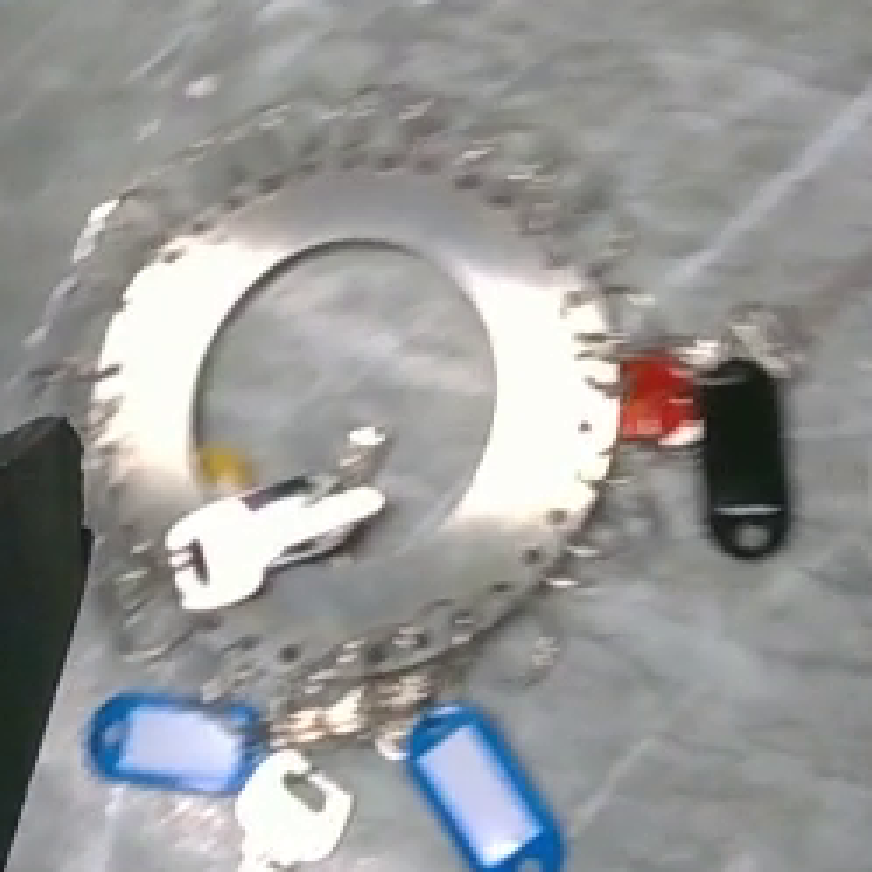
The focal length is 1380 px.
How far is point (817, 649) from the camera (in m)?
0.320
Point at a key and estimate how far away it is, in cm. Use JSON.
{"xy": [292, 810], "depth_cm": 33.3}
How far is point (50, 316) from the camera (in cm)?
38.5
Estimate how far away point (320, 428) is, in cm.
36.0
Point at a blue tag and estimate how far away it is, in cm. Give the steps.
Position in the image: (464, 761)
Edges: (444, 829), (527, 776)
Size in pixels = sqrt((527 - 444)^2 + (829 - 776)^2) = 98 px
True size: about 2.3 cm
Distance = focal length * true size / size in pixels = 1380 * 2.3 / 98 = 32.4 cm
